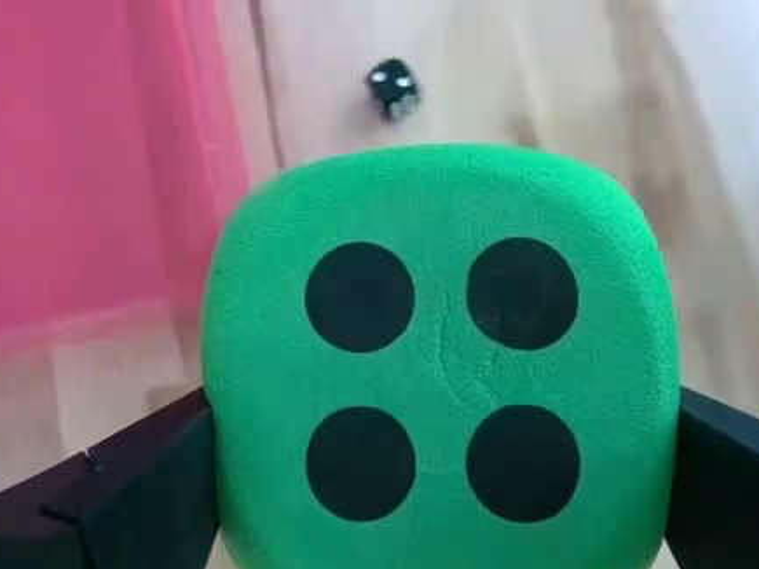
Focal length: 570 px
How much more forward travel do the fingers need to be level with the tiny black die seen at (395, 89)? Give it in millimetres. Around 99 mm forward.
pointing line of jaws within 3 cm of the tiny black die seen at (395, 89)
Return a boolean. false
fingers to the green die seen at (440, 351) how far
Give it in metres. I estimate 0.027 m.
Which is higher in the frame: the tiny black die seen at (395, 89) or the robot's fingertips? In the frame, the tiny black die seen at (395, 89) appears higher than the robot's fingertips.
